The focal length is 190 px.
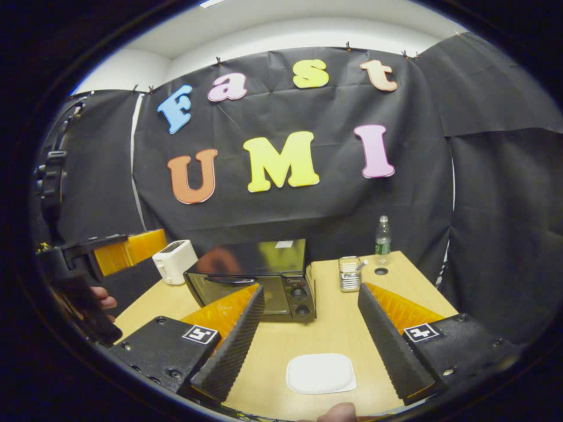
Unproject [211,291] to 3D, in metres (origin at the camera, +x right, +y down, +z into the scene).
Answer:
(-0.199, 0.244, 0.450)

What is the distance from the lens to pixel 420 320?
6.4 centimetres

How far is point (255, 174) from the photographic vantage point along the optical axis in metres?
0.921

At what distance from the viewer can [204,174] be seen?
3.079 ft

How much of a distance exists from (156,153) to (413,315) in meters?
1.226

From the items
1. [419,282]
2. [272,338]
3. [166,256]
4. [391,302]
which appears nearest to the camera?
[391,302]

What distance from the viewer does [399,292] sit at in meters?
0.452

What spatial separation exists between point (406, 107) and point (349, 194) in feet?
2.298

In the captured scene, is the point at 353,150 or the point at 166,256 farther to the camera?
the point at 353,150

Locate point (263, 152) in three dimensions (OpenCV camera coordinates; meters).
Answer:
(-0.098, -0.327, 0.904)

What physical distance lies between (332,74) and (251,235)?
1.140 m

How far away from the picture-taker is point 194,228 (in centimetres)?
96.3

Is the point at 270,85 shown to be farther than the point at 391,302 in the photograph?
Yes

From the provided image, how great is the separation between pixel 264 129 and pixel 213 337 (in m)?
0.984

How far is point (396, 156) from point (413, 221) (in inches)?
15.57

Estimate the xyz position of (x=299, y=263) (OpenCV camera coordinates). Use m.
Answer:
(0.041, 0.145, 0.445)

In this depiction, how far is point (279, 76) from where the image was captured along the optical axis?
0.832 metres

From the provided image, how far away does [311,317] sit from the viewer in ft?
1.390

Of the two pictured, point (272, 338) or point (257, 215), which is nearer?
point (272, 338)

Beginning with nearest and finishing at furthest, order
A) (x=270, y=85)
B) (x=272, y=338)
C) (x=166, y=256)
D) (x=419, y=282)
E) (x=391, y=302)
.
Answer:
(x=391, y=302), (x=272, y=338), (x=419, y=282), (x=166, y=256), (x=270, y=85)

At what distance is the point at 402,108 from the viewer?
29.21 inches

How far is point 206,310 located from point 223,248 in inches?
21.73

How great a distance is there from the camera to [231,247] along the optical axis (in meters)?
0.627
